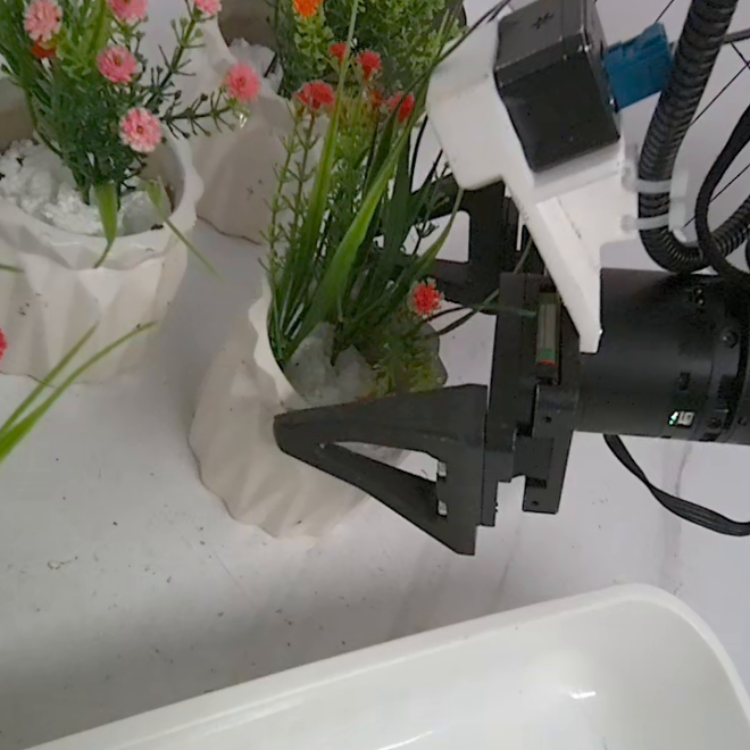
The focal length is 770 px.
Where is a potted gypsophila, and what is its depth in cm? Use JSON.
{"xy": [335, 338], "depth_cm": 30.2}
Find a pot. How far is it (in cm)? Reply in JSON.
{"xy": [71, 296], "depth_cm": 26.8}
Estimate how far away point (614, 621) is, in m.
0.340
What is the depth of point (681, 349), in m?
0.250
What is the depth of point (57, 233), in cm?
25.1
